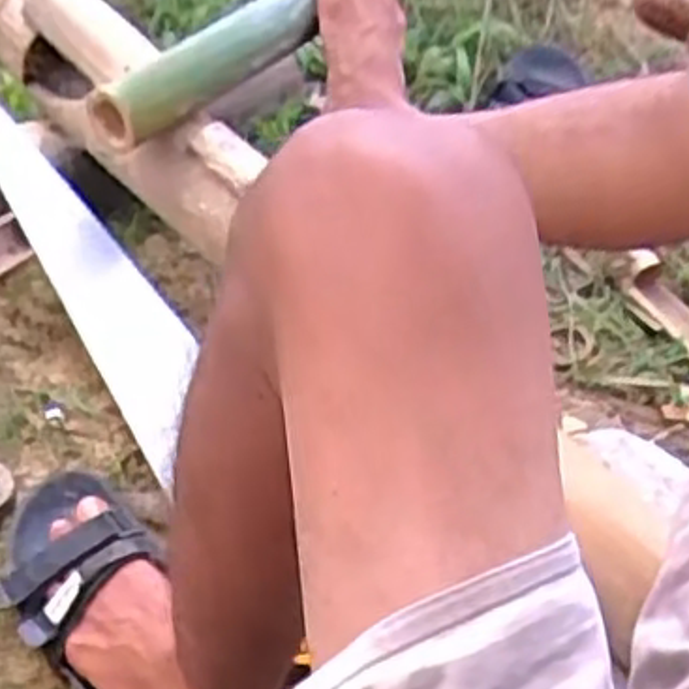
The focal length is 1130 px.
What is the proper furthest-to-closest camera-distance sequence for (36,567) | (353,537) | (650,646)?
(36,567)
(650,646)
(353,537)

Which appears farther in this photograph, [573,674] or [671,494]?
[671,494]

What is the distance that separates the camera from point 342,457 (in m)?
0.398

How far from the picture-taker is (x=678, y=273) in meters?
1.095

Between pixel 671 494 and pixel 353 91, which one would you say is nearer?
pixel 671 494

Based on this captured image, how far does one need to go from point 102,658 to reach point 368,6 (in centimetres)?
59.4

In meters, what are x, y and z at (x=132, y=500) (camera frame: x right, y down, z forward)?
(-0.170, 0.125, 0.890)

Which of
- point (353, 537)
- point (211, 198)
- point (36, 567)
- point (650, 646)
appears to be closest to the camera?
point (353, 537)

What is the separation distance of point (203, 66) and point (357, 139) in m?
0.554

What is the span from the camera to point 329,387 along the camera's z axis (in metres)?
0.399

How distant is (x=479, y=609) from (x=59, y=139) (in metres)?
0.777

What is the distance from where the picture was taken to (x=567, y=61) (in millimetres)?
1244

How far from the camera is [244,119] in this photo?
1.144m

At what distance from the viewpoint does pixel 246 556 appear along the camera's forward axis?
50.6cm

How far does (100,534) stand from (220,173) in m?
0.300

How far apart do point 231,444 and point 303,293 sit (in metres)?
0.107

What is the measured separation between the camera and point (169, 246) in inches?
42.02

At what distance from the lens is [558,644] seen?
39.4cm

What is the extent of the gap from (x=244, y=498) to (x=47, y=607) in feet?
1.206

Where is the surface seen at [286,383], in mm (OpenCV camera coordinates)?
(-21, 15, 413)

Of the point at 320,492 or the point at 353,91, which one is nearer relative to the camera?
the point at 320,492

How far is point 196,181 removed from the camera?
0.908 m

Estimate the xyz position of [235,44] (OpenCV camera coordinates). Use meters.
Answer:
(-0.092, -0.247, 0.962)
